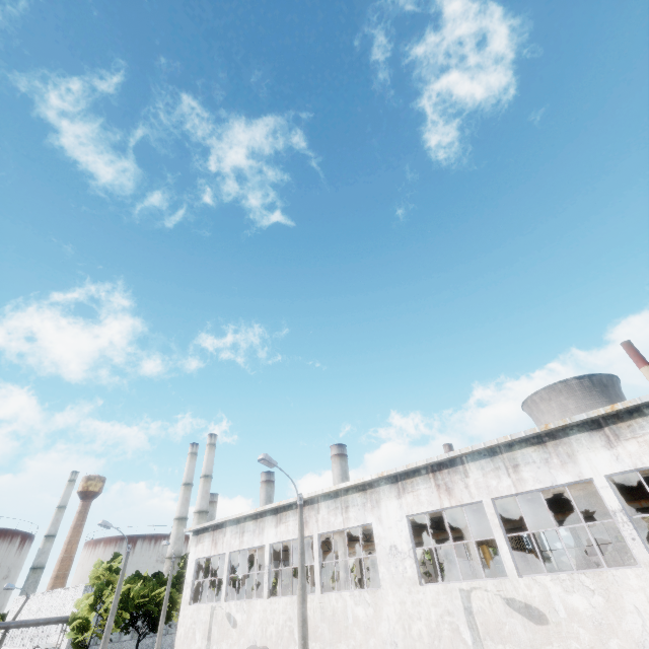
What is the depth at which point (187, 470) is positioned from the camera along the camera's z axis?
68938mm

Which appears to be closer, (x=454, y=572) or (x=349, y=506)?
(x=349, y=506)

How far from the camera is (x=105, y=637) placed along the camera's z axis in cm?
1978

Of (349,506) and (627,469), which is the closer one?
(627,469)

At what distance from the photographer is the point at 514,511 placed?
27.5 meters

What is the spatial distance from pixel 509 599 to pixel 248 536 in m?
15.8

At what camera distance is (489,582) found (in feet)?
40.9

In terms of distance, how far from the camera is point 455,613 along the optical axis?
12719 millimetres

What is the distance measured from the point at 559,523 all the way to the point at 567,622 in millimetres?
18845

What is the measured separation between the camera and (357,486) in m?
18.0

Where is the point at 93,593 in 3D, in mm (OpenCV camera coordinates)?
(-22906, 26731, 32219)

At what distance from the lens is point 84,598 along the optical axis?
3117 centimetres

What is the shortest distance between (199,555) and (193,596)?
2.41m

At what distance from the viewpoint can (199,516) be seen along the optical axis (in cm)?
5928

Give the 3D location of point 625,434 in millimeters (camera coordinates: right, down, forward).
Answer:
(10916, 3995, 11781)

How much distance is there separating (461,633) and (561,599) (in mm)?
3920

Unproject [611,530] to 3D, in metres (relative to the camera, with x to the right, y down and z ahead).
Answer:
(59.41, 42.65, 67.06)

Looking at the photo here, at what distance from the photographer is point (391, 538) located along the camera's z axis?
1554cm

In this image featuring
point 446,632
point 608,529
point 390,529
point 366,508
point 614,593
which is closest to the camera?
point 614,593

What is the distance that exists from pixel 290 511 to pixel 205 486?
168ft

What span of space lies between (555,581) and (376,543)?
7.38 meters

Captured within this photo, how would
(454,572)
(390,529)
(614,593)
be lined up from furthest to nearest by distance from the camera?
(454,572)
(390,529)
(614,593)
